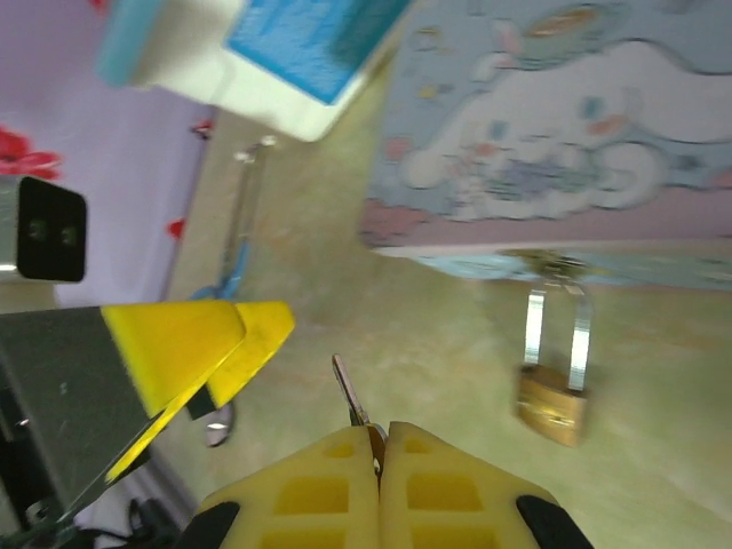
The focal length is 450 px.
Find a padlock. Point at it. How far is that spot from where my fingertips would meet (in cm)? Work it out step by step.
Where the fingertips would meet: pixel (377, 449), depth ≈ 9.3 cm
Padlock: pixel (553, 395), depth ≈ 18.2 cm
Forward = object depth - fingertip depth = 18.2 - 9.3 = 8.9 cm
Right of the fingertips ≈ 7.4 cm
Down from the fingertips ≈ 1.3 cm
Straight-line distance = √(forward² + right² + down²) = √(8.9² + 7.4² + 1.3²) = 11.6 cm
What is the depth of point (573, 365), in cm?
19.7
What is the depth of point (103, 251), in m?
0.660
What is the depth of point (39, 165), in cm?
60.6
